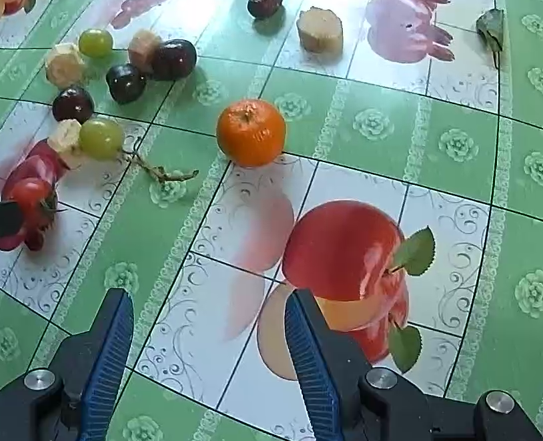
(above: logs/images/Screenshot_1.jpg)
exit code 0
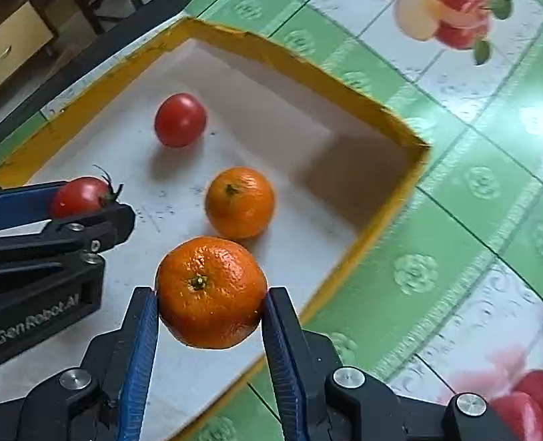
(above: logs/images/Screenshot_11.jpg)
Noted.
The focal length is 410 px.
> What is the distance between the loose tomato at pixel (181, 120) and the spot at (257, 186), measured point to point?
6.5 centimeters
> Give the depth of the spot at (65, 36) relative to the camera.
154.3 centimeters
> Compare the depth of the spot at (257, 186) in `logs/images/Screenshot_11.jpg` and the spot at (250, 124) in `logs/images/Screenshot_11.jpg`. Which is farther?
the spot at (250, 124) in `logs/images/Screenshot_11.jpg`
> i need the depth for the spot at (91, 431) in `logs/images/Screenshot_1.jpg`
6.8 centimeters
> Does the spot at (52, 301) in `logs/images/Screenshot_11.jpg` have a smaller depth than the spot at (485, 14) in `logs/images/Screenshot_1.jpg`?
yes
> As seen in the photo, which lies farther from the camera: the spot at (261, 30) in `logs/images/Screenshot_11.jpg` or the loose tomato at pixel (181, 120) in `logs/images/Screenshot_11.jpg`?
the spot at (261, 30) in `logs/images/Screenshot_11.jpg`
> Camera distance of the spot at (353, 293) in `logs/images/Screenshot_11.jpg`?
20.2 centimeters
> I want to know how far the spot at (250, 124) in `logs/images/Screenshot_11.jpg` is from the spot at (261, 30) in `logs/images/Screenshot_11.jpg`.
8.0 centimeters
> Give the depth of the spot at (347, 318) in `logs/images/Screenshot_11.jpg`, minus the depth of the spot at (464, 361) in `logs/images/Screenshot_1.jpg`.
3.0 centimeters
